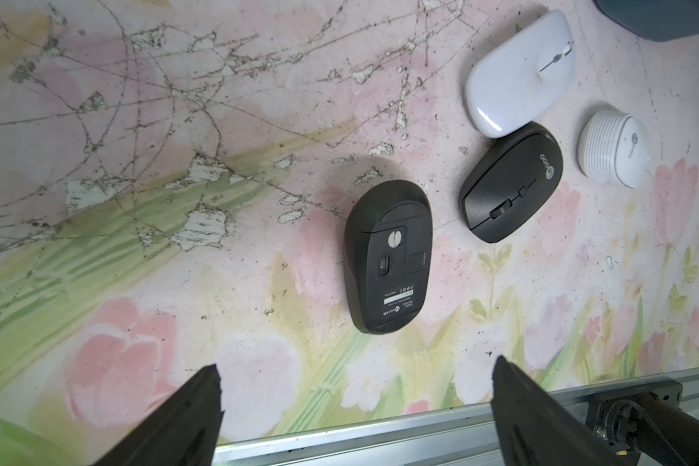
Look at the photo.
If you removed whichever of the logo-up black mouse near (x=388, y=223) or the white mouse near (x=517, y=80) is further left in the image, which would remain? The white mouse
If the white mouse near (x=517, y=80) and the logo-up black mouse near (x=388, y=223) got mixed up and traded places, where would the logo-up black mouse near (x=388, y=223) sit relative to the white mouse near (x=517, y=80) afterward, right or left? Right
